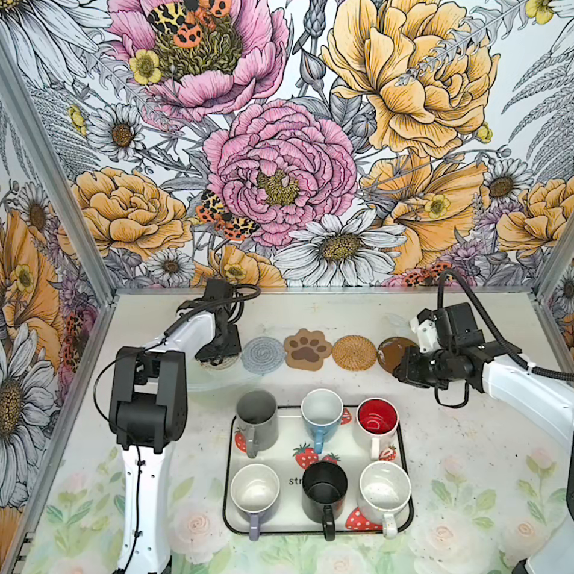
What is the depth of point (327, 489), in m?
0.874
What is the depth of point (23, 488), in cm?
91.3
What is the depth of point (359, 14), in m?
0.805
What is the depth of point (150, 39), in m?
0.830
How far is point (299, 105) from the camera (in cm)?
92.0
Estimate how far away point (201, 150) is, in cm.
98.5
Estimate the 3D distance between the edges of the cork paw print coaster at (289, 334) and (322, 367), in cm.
12.2
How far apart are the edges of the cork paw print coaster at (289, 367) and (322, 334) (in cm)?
12.3
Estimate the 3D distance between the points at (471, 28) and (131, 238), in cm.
87.3
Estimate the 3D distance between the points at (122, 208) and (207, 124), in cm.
30.8
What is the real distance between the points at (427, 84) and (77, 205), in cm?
82.0
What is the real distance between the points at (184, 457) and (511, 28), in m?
1.020
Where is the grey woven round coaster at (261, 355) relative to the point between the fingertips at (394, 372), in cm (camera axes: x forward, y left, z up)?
16.9, 28.8, 2.6
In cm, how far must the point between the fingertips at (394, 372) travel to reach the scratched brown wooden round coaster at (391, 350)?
19.5
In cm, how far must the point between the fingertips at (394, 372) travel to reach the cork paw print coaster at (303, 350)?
26.5
